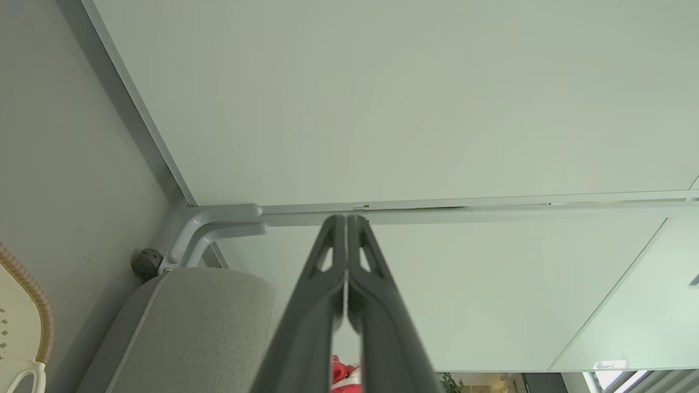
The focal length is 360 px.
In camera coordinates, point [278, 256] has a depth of 97.3 cm.
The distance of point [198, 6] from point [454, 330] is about 118.3 cm.
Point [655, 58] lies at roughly 59.0 cm from the camera.
